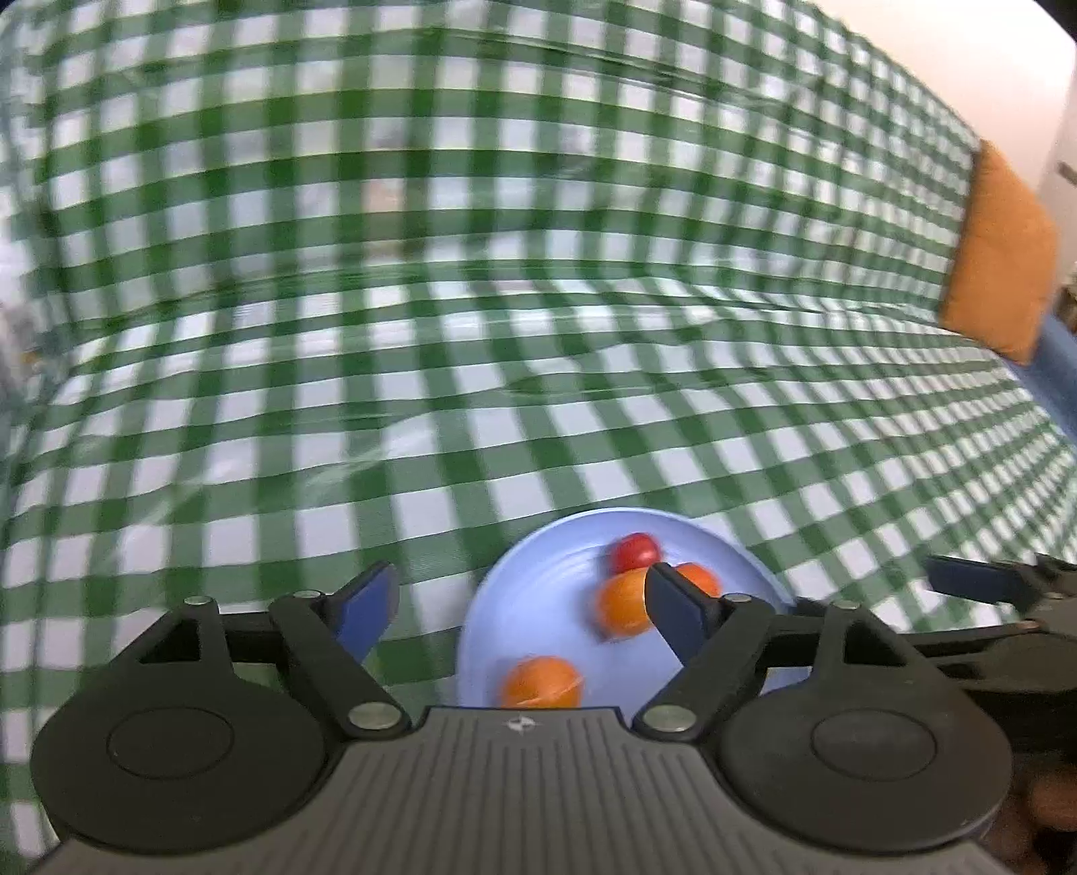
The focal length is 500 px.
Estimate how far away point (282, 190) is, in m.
0.35
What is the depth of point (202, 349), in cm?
34.7
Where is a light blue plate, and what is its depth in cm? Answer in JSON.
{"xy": [532, 606], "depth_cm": 26.1}
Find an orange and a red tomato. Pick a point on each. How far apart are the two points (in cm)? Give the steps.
Orange: at (540, 682), depth ≈ 20.4 cm
Red tomato: at (637, 551), depth ≈ 26.9 cm
Difference in the image plane ≈ 7.2 cm
Depth difference = 26.9 - 20.4 = 6.5 cm
Total distance = √(difference in the image plane² + depth difference²) = √(7.2² + 6.5²) = 9.7 cm
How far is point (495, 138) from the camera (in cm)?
39.0
